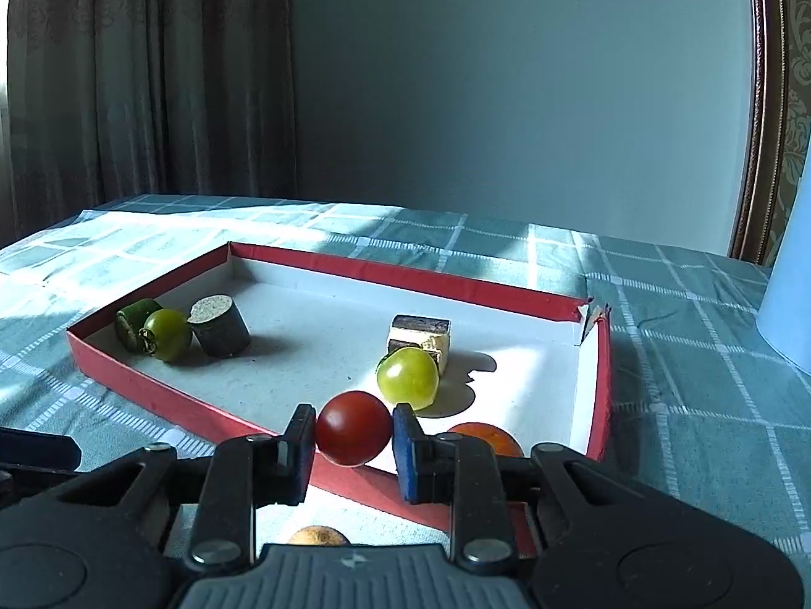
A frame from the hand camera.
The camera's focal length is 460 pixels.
The red tomato at [354, 428] to the red tray at [598, 381], how far? Roughly 17.2 cm.
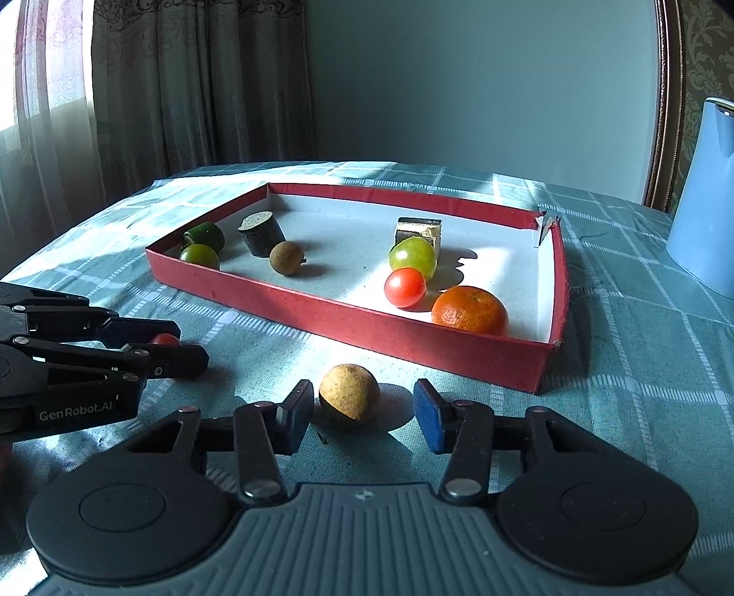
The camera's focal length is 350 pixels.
The red tray at [413, 342] to the orange mandarin at [470, 310], how far? Roughly 3.5 cm.
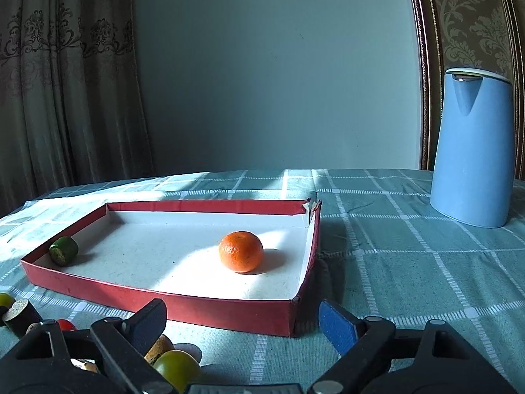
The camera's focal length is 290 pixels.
The blue kettle at [474, 147] to the orange mandarin at [241, 251], how far? Roughly 35.7 cm.
